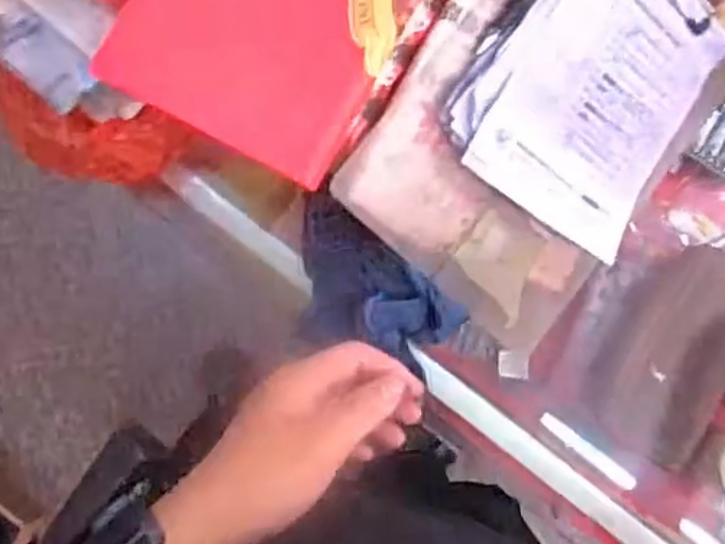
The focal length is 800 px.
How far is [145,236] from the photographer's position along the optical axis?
142.5 centimetres

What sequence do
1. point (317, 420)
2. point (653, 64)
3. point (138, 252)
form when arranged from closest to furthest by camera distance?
point (317, 420) → point (653, 64) → point (138, 252)

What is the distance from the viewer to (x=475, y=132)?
0.543 metres

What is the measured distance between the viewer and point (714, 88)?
635 mm

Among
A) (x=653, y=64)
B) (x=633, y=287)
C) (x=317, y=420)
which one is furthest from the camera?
(x=633, y=287)

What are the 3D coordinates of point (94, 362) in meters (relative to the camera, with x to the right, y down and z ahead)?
(-0.476, 0.157, 1.459)

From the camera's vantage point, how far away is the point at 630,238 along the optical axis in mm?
852

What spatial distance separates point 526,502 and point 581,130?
28.9cm

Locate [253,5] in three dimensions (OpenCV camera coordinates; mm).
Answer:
(-70, -174, 510)

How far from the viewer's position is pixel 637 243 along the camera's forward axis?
0.848 meters

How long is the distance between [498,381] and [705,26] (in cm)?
41.3

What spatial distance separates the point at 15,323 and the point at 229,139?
1091mm

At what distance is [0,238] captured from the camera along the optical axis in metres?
1.416

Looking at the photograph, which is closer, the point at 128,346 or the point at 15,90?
the point at 15,90

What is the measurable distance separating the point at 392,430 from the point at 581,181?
0.257 m

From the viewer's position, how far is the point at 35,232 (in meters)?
1.418

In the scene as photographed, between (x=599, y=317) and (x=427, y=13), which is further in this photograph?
(x=599, y=317)

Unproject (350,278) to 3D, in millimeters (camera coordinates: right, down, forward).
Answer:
(-8, 3, 608)

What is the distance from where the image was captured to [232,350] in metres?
1.450

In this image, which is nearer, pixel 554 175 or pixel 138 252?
pixel 554 175

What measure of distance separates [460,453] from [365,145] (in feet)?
0.866

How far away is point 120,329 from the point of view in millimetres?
1450

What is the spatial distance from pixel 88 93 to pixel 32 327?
0.974 metres
